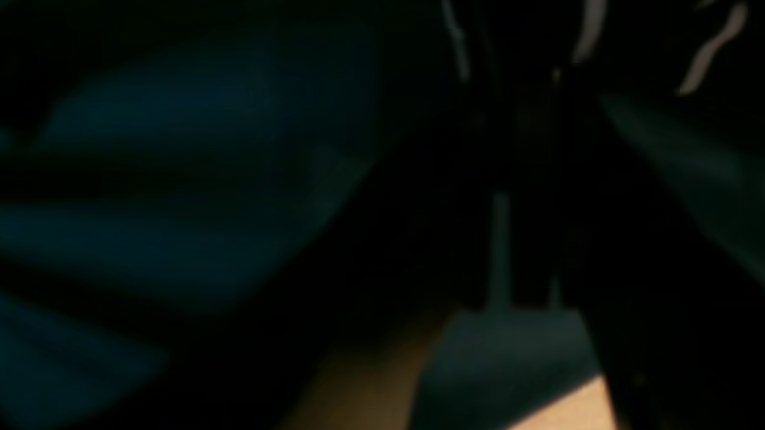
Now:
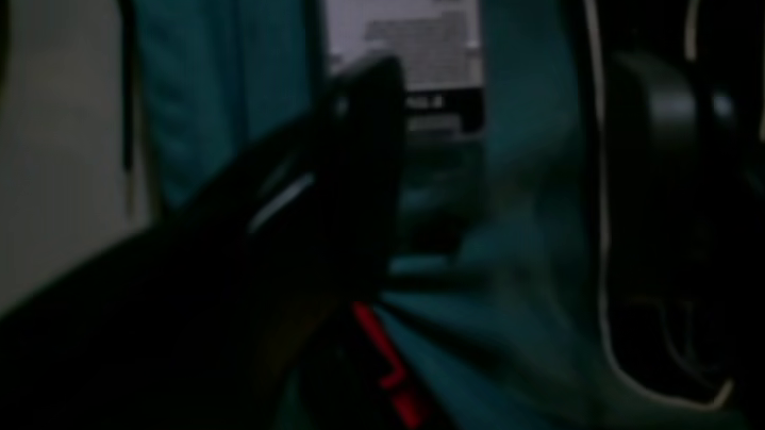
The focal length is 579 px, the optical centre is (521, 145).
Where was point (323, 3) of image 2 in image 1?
out of view
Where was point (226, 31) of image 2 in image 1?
out of view
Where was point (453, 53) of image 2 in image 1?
out of view
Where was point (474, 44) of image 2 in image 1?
out of view
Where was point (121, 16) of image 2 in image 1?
out of view
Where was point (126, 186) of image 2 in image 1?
out of view
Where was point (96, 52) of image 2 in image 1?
out of view
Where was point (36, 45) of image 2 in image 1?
out of view
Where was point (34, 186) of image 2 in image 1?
out of view
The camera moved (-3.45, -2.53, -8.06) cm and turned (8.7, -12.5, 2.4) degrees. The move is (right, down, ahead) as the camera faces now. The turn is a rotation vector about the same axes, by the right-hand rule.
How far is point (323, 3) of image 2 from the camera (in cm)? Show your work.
In image 1: out of view, so can't triangulate
Depth ~ 16.7 cm
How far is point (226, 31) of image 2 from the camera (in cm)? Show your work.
In image 1: out of view, so can't triangulate
Depth ~ 16.9 cm
